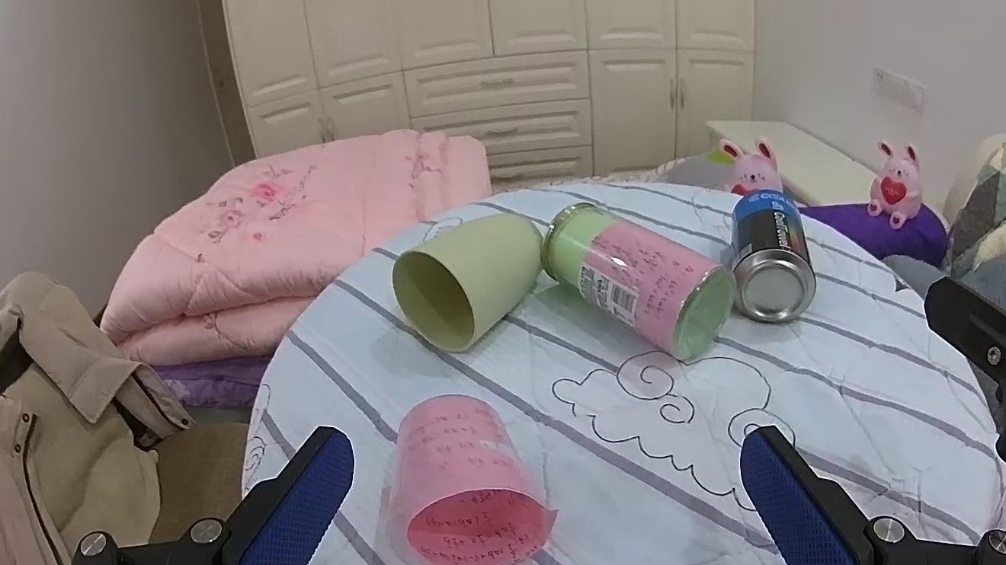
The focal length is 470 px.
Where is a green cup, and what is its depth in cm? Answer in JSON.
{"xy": [471, 291], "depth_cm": 29.1}
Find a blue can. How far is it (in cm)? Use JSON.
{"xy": [776, 280], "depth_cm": 29.8}
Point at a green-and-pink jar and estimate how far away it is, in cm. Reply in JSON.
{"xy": [666, 291], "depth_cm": 27.5}
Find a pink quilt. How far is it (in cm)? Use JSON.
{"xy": [225, 273], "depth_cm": 76.9}
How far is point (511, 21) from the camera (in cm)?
170.3
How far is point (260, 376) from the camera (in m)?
0.884
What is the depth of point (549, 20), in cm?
171.5
